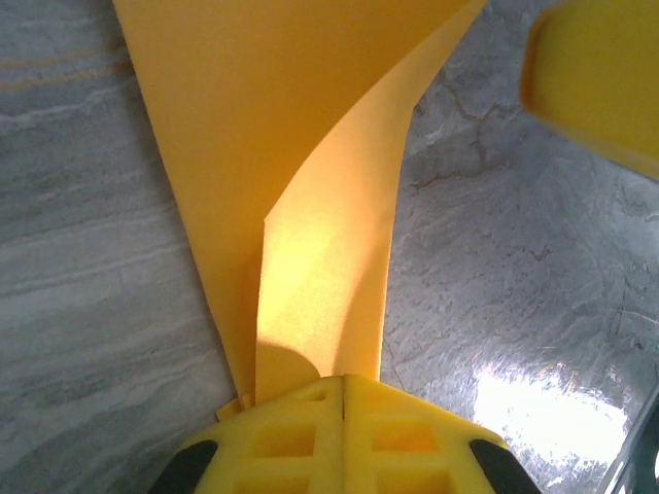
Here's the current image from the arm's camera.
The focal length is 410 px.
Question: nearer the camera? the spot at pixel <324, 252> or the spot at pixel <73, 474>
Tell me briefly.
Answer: The spot at pixel <73, 474> is nearer the lens.

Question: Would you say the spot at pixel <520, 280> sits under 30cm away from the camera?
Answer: yes

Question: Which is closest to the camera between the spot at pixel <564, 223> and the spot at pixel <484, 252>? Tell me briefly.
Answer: The spot at pixel <484, 252> is the nearer one.

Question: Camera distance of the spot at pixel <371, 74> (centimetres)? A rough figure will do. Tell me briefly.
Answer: Approximately 9cm.

